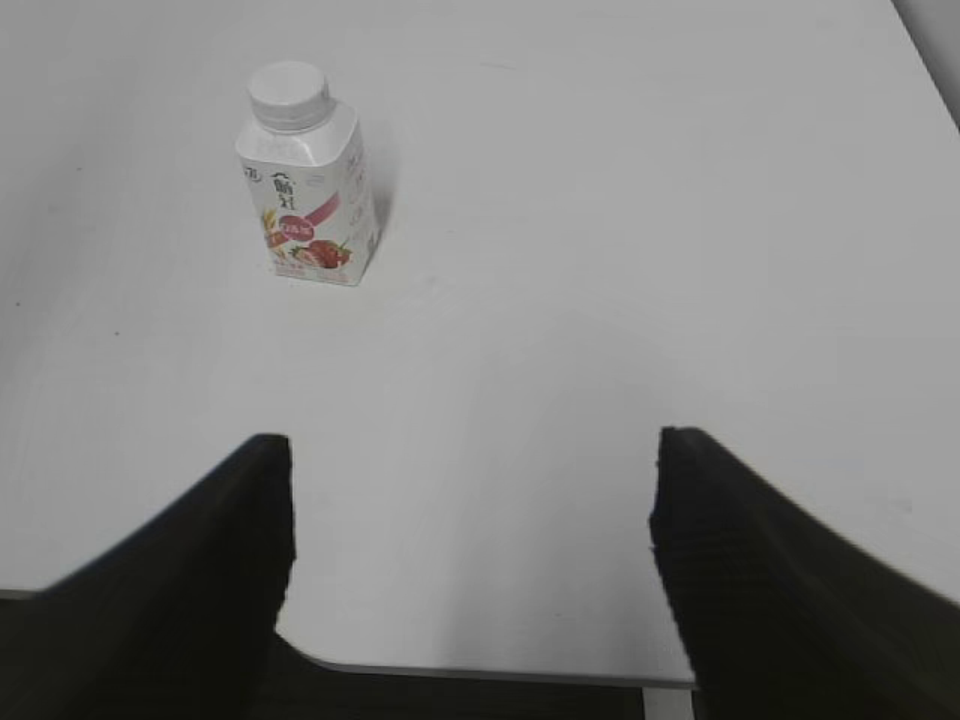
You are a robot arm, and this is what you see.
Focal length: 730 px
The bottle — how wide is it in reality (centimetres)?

6.4 cm

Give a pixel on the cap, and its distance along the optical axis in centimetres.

(288, 93), 36.0 cm

